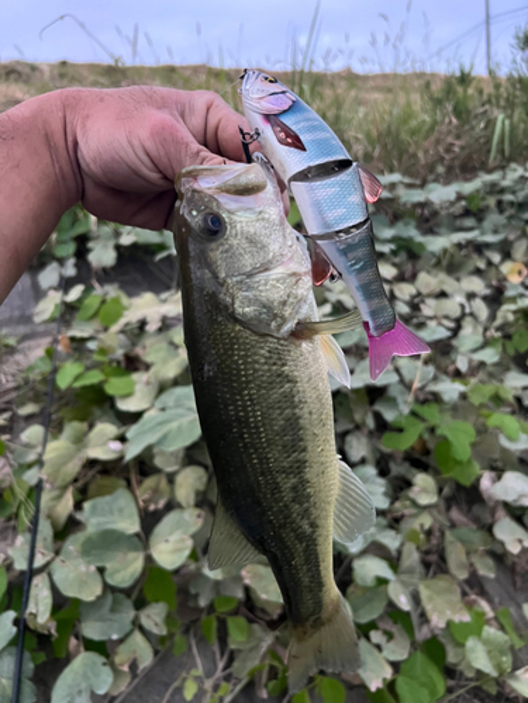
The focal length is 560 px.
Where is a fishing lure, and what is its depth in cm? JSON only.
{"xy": [330, 205], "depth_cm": 30.3}
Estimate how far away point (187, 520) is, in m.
0.457
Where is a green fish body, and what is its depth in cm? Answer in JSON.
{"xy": [265, 404], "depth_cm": 30.5}
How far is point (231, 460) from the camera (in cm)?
30.8
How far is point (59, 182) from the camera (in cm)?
41.3
